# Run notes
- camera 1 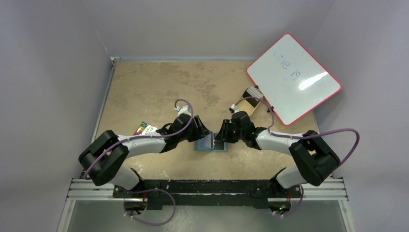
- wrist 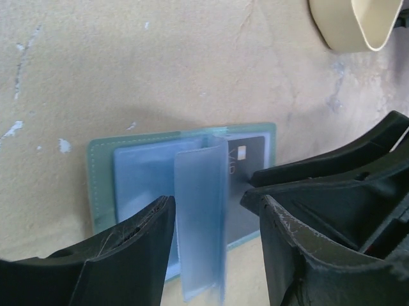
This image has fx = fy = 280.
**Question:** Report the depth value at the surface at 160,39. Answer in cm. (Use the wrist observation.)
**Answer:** Roughly 16.8 centimetres from the viewpoint.

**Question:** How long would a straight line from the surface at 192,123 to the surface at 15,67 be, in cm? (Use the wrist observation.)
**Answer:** ~9.9 centimetres

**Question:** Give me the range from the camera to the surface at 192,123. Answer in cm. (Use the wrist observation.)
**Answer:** Maybe 19.2 centimetres.

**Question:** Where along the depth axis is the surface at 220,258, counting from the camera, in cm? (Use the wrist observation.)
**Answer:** Looks like 20.0 centimetres.

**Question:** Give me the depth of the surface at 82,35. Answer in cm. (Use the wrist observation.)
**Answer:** 14.4 centimetres or so.

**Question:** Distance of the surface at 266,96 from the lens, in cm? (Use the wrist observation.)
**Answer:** Approximately 23.1 centimetres.

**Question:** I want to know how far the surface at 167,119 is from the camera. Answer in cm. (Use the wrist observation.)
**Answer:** 18.0 centimetres from the camera.

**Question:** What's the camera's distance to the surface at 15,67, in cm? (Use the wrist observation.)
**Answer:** 13.1 centimetres, roughly.

